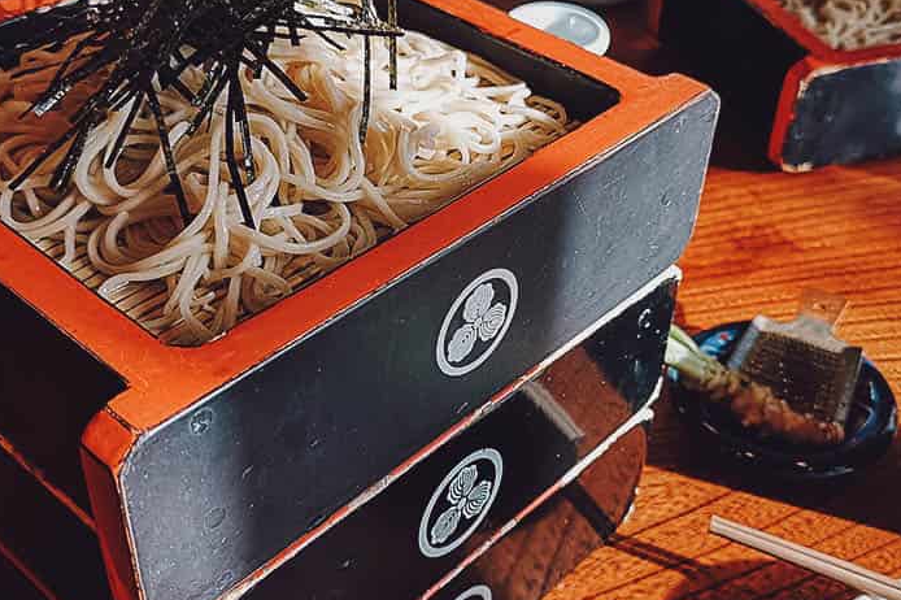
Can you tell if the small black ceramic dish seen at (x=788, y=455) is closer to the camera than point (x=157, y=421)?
no
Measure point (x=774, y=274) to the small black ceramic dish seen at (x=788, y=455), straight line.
140 mm
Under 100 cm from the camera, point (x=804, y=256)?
yes
